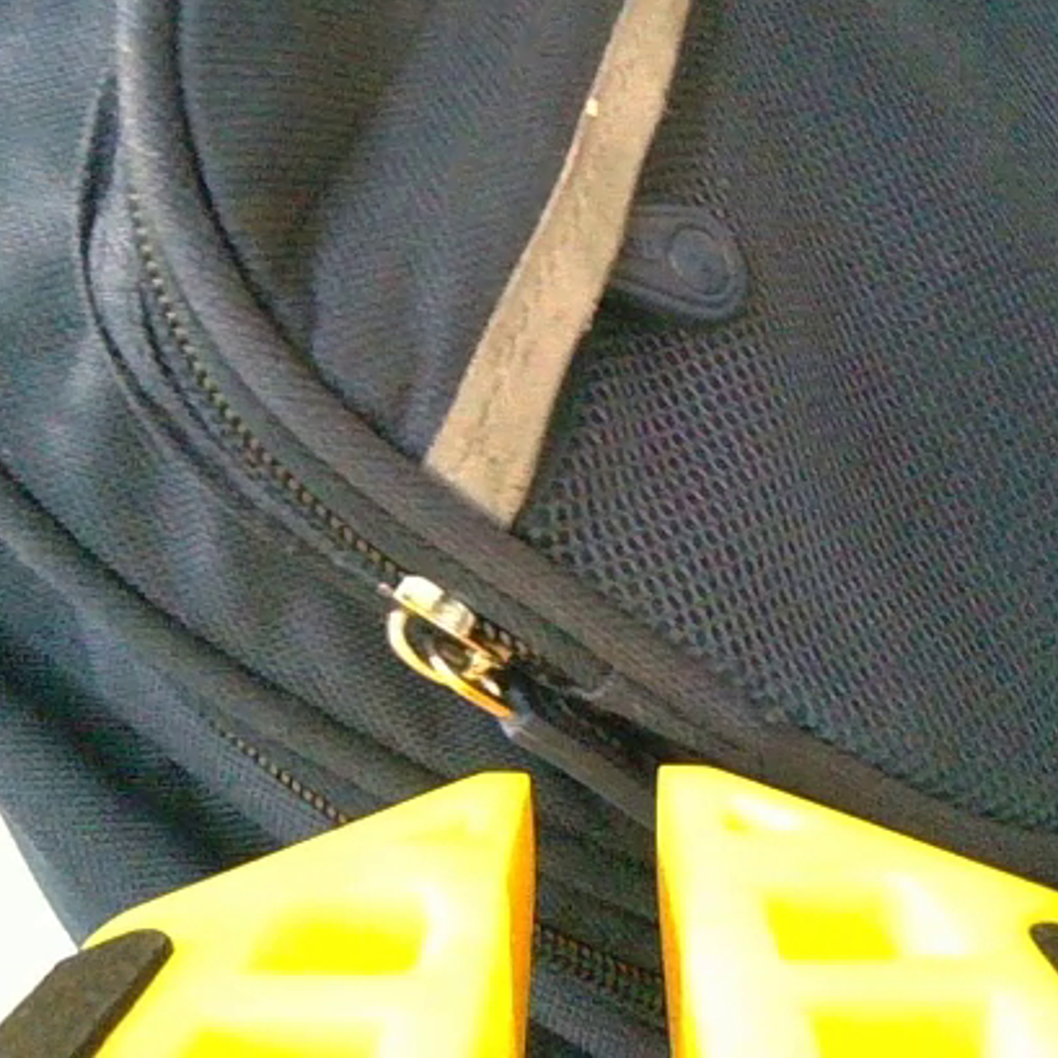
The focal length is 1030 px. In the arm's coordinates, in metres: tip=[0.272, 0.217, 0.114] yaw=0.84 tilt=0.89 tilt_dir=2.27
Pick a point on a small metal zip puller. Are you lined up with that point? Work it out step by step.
Small metal zip puller: pixel (453, 658)
Going straight down, the gripper lands at: (560, 838)
Offset right in the image ~ -0.013 m
Offset up in the image ~ 0.017 m
Image right, in the arm's axes = (cos(yaw), sin(yaw)) = (cos(0.84), sin(0.84)) = (0.667, 0.745)
Image up, in the arm's axes = (-sin(yaw), cos(yaw)) = (-0.745, 0.667)
Move = offset right * image right + offset up * image up = -0.013 * (0.667, 0.745) + 0.017 * (-0.745, 0.667) = (-0.021, 0.002) m
Goal = tip + move = (0.272, 0.217) + (-0.021, 0.002) = (0.251, 0.219) m
Distance to move = sqrt((-0.021)**2 + 0.002**2) = 0.021 m
Lined up (within 0.02 m)? 0.021 >= 0.02, so no
